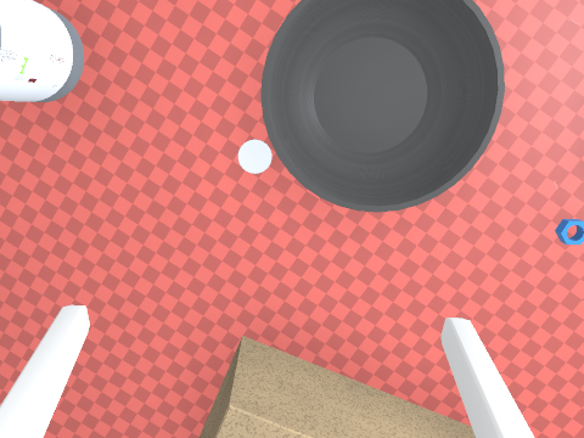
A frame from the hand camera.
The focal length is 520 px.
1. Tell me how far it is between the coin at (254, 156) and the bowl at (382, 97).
about 2.9 inches
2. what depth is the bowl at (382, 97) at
about 10.7 inches
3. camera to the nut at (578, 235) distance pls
about 11.4 inches
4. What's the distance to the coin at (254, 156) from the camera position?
about 11.0 inches
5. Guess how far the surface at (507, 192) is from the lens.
about 11.3 inches
